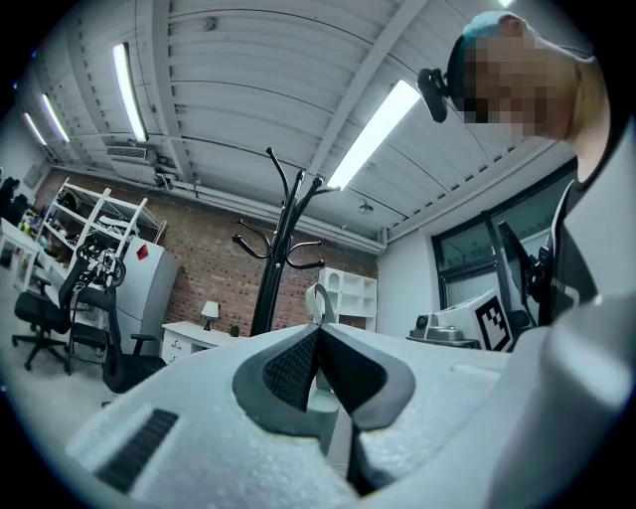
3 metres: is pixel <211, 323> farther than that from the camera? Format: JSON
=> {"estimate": false}
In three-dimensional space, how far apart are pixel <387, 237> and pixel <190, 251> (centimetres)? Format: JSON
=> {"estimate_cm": 336.5}
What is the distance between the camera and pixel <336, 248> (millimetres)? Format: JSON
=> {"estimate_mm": 2755}
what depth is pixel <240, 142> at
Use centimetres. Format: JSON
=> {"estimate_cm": 148.3}
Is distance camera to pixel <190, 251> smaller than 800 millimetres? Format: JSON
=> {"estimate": false}
